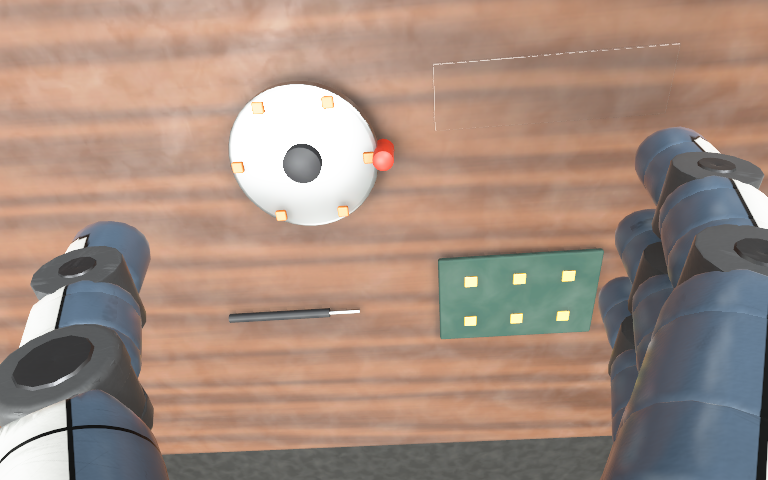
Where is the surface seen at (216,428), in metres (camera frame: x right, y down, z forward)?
(-0.270, 0.304, 0.766)

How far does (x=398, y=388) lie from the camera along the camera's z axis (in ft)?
2.340

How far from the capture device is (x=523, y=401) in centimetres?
72.5

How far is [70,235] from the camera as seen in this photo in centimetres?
58.1

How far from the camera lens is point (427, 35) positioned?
460 mm

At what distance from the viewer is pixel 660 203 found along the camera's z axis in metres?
0.103

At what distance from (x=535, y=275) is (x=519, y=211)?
0.293ft

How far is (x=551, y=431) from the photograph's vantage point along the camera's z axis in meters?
0.760

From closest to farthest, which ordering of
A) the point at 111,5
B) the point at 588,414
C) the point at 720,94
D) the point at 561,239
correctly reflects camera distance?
the point at 111,5 → the point at 720,94 → the point at 561,239 → the point at 588,414

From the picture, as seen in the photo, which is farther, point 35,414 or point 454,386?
point 454,386

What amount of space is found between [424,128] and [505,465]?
6.249 ft

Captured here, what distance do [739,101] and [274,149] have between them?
0.483 m

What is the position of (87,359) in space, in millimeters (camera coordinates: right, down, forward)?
(-53, 21, 85)

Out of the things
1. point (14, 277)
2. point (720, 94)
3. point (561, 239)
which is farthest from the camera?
point (14, 277)

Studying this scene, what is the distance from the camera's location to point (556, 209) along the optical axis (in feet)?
1.822

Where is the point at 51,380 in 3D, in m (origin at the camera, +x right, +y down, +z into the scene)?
(-0.057, 0.024, 0.081)

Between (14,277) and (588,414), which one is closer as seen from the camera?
(14,277)

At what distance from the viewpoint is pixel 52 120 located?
50.8 cm

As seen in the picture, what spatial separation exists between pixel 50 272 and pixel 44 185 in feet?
1.775

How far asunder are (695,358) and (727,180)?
5.2 centimetres

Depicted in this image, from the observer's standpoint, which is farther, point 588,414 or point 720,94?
point 588,414

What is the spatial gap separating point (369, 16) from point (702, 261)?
44.3 centimetres

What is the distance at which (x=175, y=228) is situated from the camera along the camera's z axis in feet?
1.885
